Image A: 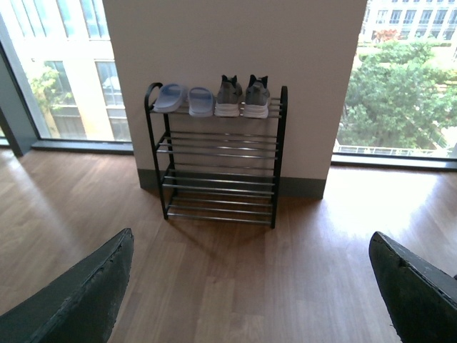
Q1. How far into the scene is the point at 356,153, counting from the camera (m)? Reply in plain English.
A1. Somewhere near 1.7 m.

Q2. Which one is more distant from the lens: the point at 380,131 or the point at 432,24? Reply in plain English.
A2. Farther: the point at 380,131

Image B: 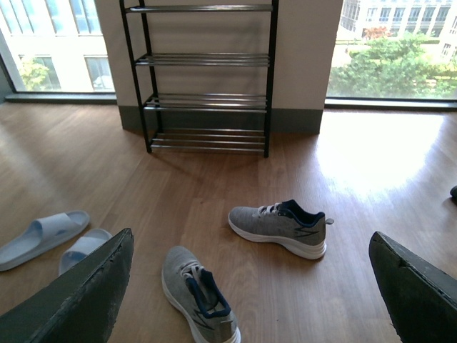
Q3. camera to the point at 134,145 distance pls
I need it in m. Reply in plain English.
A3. Roughly 1.2 m.

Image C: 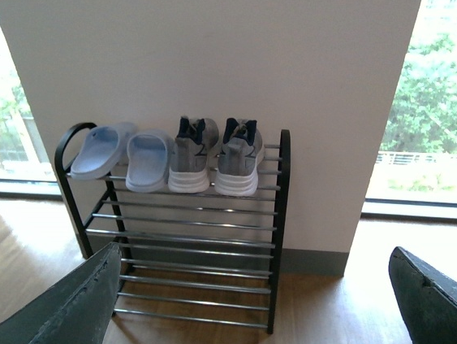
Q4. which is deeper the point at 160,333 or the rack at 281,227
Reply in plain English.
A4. That would be the point at 160,333.

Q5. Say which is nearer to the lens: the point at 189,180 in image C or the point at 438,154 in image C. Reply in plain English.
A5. The point at 189,180 in image C is in front.

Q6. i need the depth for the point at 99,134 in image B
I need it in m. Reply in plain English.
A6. Its depth is about 1.3 m.

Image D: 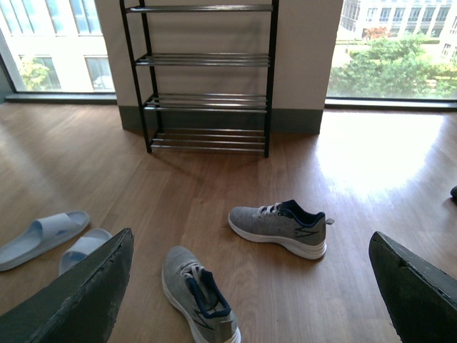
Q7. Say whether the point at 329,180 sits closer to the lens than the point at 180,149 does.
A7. Yes.

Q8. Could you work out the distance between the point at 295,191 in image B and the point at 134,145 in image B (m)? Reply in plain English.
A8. Close to 0.7 m.

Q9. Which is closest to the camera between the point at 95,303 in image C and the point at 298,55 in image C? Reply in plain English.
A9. The point at 95,303 in image C, I think.

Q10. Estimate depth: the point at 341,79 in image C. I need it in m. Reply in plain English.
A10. Somewhere near 0.7 m.

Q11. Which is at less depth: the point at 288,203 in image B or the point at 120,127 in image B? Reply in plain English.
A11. The point at 288,203 in image B is nearer.

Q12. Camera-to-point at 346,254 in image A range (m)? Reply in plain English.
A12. That's 1.1 m.

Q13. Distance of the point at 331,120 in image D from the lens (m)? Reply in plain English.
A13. Looks like 1.5 m.

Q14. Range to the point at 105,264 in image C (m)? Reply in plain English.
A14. About 0.1 m.

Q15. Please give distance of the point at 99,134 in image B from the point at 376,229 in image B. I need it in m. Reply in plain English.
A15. Approximately 1.2 m.

